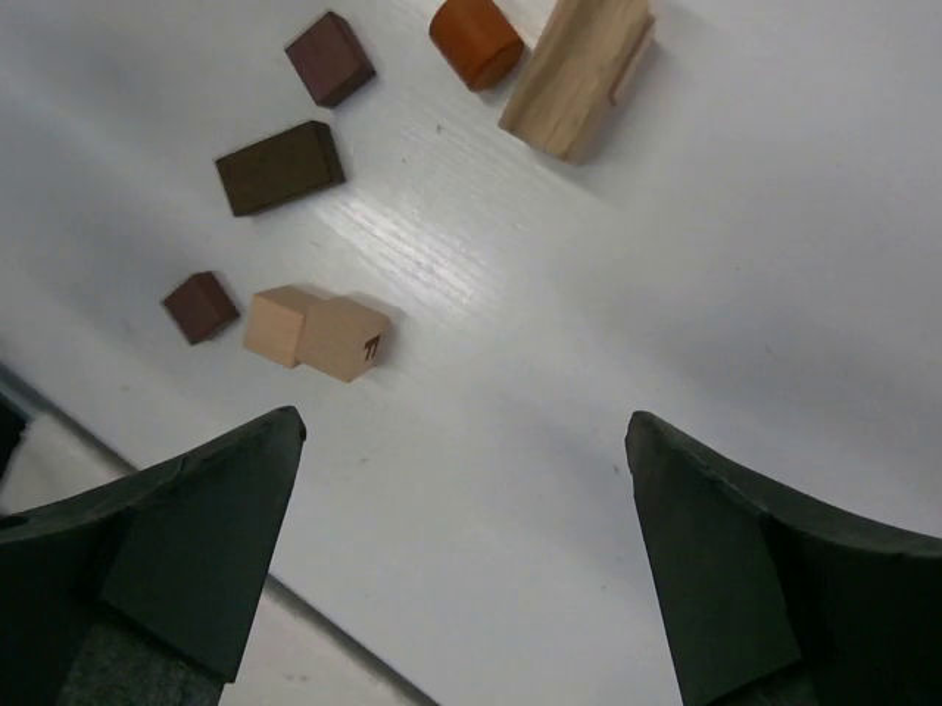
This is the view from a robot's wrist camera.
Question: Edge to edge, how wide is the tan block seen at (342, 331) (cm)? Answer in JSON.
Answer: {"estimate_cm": 3.7}

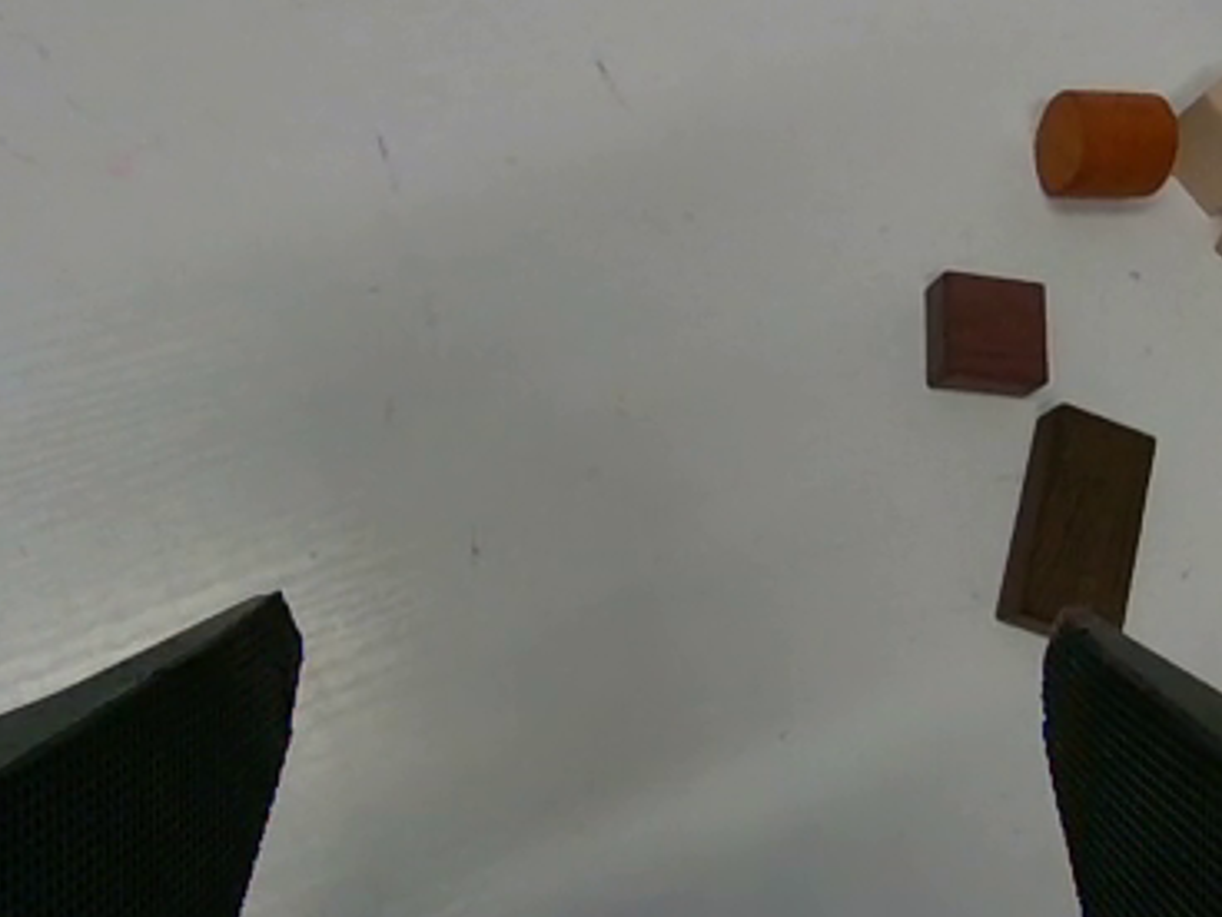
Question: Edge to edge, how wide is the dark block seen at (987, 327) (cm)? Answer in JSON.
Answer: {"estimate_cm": 3.2}

